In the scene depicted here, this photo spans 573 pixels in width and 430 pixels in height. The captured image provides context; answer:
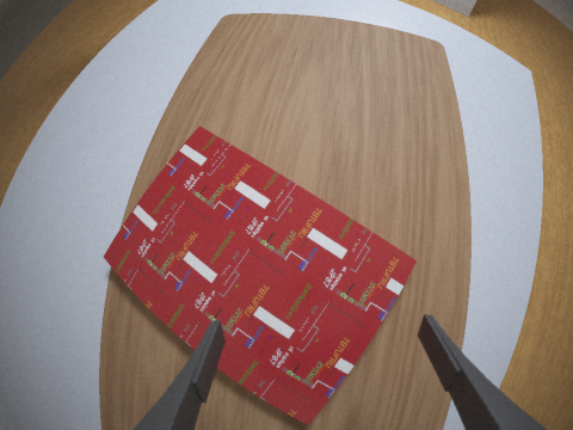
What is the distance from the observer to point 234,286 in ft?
0.62

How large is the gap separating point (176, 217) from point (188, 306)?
0.240 feet

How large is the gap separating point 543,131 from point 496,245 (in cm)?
147.9

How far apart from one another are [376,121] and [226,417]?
30.5 centimetres

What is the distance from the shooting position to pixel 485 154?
8.76 inches

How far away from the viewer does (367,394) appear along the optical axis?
0.17 m

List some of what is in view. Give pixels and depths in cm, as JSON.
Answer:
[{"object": "book", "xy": [258, 272], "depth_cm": 19.1}]

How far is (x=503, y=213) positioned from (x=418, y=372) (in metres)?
0.18

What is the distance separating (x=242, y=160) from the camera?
21.9 cm

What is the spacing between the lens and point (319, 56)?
0.27 m

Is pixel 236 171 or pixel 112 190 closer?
pixel 236 171

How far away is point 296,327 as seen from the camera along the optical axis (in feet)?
0.58

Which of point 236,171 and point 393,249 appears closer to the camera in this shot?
point 393,249

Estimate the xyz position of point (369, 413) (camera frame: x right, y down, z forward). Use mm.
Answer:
(64, 163, 162)

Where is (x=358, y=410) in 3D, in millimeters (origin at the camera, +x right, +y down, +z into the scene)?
(55, 158, 164)

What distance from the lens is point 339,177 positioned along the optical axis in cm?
22.1

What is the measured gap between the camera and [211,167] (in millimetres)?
219

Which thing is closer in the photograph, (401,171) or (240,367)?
(240,367)
